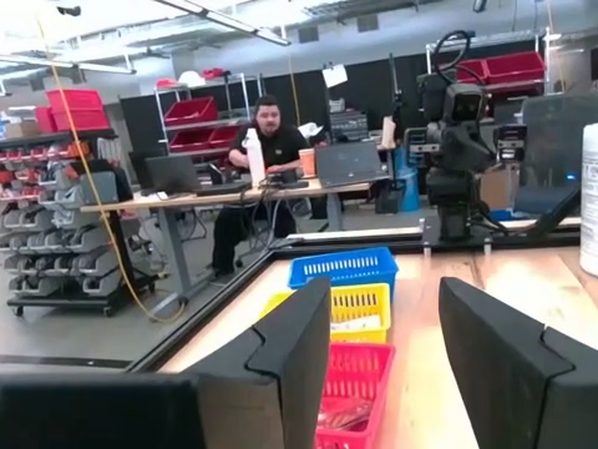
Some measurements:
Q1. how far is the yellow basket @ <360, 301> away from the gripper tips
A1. 41.1 cm

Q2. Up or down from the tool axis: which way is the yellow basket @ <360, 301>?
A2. down

